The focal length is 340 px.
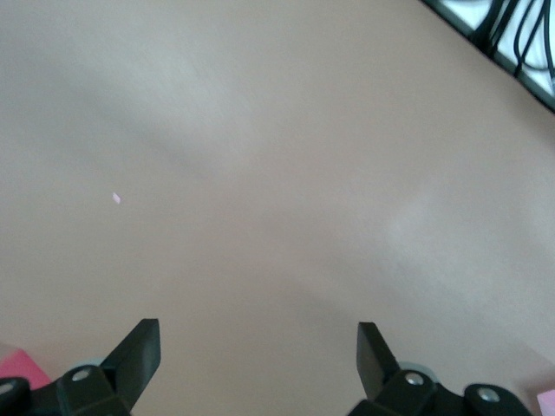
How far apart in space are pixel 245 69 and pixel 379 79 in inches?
6.10

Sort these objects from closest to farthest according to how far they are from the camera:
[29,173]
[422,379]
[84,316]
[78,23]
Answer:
[422,379] → [78,23] → [29,173] → [84,316]

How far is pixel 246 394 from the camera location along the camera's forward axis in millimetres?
449

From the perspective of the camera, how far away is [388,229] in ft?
1.365

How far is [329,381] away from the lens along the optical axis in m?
0.448

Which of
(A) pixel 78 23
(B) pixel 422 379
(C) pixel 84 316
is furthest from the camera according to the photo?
(C) pixel 84 316

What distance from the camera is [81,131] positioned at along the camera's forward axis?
15.53 inches

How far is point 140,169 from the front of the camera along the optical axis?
40.2 centimetres

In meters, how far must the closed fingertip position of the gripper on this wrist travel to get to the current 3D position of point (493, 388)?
0.100

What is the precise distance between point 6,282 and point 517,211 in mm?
648

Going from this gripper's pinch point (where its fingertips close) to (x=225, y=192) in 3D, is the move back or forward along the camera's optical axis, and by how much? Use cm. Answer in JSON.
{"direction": "forward", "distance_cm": 24.3}

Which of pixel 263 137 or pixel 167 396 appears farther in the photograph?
pixel 167 396

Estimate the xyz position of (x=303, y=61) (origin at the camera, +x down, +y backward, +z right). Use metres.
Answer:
(-0.173, -0.385, 0.026)

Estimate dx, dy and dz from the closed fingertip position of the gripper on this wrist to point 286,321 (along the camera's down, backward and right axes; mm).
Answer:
(80, -270, 19)

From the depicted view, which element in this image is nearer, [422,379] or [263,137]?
[422,379]

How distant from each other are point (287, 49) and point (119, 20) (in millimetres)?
193

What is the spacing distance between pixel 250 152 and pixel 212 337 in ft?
0.799

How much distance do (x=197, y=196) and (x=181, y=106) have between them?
10.7 centimetres

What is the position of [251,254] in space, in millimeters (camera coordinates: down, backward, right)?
(53, -420, -36)

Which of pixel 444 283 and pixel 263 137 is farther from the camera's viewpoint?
pixel 444 283

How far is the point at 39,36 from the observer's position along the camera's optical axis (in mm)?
378

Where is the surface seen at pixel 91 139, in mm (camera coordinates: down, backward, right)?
(-85, -396, -224)

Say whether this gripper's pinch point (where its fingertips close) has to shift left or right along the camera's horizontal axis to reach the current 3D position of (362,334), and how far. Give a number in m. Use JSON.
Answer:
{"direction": "right", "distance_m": 0.045}

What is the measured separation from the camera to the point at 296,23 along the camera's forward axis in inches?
14.89

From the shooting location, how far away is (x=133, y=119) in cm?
39.3

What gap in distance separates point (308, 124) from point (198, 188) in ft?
0.499

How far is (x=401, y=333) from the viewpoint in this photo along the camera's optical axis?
0.438 m
